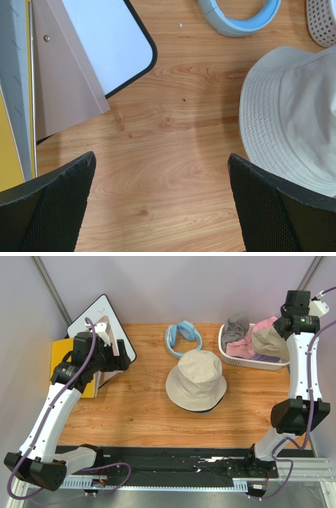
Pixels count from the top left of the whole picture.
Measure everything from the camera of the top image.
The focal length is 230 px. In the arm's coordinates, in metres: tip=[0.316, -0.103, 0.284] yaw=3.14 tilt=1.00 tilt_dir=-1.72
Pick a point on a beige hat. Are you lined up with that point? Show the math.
Beige hat: at (319, 110)
Going straight down, the gripper lands at: (129, 154)
Gap right in the picture ≈ 0.215 m
Gap up in the picture ≈ 0.056 m
Picture right, in the arm's axes = (cos(yaw), sin(yaw)) = (cos(3.14), sin(3.14)) = (-1.000, 0.002)
Picture up, in the arm's axes = (-sin(yaw), cos(yaw)) = (-0.002, -1.000)
Move = gap right × picture right + gap up × picture up = 0.215 × (-1.000, 0.002) + 0.056 × (-0.002, -1.000) = (-0.215, -0.056) m
Target = tip + move = (0.316, -0.103) + (-0.215, -0.056) = (0.101, -0.159) m
Distance to move = √((-0.215)² + (-0.056)²) = 0.222 m
Lined up (within 0.02 m)? 0.222 ≥ 0.02, so no
